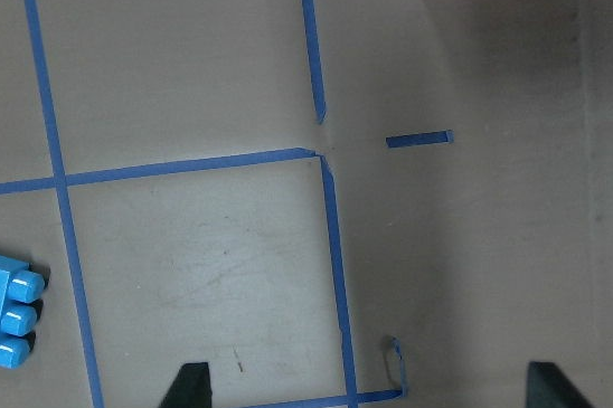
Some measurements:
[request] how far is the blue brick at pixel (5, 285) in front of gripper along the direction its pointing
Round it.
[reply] 11 in
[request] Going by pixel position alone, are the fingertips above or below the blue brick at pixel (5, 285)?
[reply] Below
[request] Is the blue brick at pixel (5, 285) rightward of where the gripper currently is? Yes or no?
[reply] No
